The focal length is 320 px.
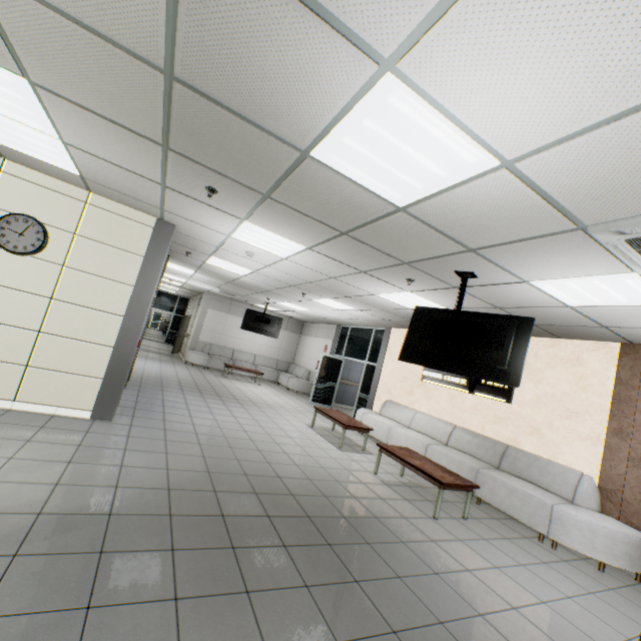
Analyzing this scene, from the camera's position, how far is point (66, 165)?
13.2 feet

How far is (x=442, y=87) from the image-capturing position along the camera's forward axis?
1644mm

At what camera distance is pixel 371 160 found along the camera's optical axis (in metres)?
2.37

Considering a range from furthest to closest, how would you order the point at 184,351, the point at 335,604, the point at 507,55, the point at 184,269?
1. the point at 184,351
2. the point at 184,269
3. the point at 335,604
4. the point at 507,55

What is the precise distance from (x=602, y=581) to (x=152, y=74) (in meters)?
7.02

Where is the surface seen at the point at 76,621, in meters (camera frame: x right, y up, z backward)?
(-1.39, -1.71, -1.83)

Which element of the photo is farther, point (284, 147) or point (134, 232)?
point (134, 232)

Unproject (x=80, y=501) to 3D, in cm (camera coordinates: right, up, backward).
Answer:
(-216, -163, -288)

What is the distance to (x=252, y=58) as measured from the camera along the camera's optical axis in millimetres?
1771

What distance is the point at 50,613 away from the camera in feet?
6.01

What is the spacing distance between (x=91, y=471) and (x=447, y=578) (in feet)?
12.6

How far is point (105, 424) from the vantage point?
4.82 metres

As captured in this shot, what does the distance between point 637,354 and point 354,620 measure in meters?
5.69

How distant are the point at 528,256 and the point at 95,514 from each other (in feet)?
15.2

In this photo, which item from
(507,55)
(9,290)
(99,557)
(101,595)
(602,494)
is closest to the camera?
(507,55)

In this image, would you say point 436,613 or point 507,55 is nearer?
point 507,55

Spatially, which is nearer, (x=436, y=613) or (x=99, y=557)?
(x=99, y=557)

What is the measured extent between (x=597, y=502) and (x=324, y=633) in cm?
503

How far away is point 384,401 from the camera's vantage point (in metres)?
9.77

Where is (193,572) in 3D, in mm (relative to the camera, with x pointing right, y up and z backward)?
(-954, -1897, -2414)

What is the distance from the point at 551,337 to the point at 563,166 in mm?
5223

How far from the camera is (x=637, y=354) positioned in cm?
504

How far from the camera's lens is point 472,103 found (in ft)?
5.54
